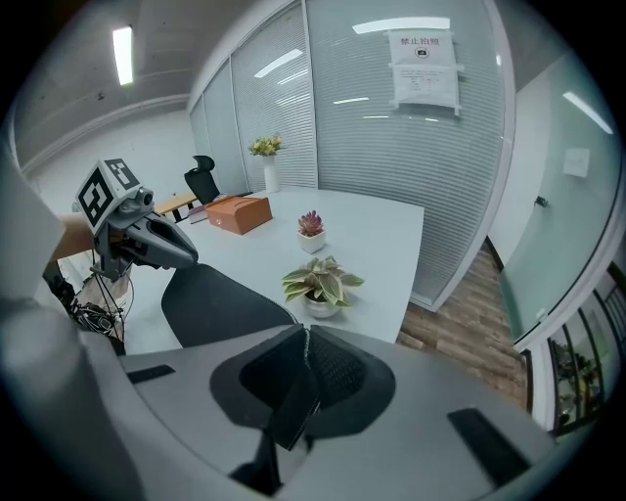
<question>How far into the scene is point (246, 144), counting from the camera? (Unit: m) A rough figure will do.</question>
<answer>1.35 m or so.</answer>
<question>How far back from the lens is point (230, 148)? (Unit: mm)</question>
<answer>I'd estimate 1577 mm.</answer>
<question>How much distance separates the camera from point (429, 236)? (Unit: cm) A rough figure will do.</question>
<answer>Approximately 75 cm.</answer>
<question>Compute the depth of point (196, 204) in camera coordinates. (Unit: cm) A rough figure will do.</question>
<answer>It's about 245 cm away.</answer>
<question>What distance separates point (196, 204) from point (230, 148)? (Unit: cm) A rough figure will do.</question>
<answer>Roughly 157 cm in a straight line.</answer>
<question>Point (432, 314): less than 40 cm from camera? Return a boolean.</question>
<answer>False</answer>
